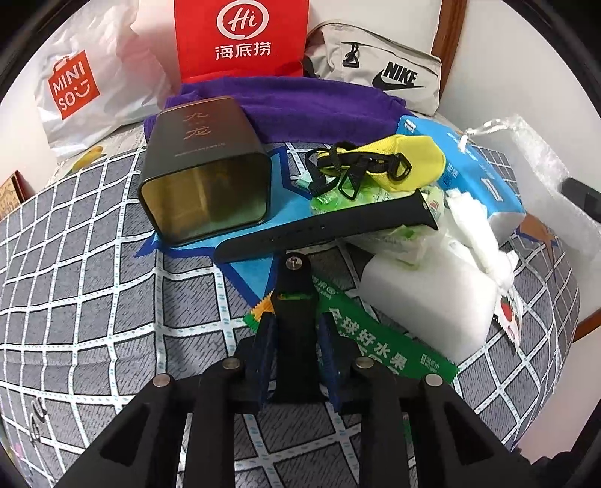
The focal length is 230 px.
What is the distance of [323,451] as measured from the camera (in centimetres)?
8.8

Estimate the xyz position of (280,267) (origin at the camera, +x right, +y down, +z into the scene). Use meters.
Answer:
(-0.010, 0.004, 0.140)

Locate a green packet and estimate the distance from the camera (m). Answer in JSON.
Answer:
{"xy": [379, 353], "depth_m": 0.116}

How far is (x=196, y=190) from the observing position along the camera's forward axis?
11.9cm

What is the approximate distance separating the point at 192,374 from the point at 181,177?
0.346 ft

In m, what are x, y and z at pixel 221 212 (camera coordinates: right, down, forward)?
(-0.048, -0.031, 0.141)

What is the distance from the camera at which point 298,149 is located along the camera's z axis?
8.66 inches

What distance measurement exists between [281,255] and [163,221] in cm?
8.0

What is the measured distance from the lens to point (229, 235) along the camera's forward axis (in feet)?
0.517

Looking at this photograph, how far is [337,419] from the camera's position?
0.099 metres

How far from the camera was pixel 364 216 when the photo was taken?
0.379ft

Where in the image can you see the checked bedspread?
(94, 282)

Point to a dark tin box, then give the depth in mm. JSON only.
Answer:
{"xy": [206, 188], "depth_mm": 120}

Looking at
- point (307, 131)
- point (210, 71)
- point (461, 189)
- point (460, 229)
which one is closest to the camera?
point (460, 229)

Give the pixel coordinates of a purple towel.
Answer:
(301,105)

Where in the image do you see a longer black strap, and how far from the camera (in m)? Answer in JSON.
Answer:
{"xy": [326, 225], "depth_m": 0.124}

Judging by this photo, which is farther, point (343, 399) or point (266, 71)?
point (266, 71)

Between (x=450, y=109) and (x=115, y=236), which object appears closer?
(x=115, y=236)

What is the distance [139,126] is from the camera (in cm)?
26.4

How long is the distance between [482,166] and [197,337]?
0.276 m

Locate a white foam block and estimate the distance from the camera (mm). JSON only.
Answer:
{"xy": [425, 303], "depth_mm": 105}

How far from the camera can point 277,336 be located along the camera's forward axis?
111mm

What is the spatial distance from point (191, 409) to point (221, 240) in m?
0.116
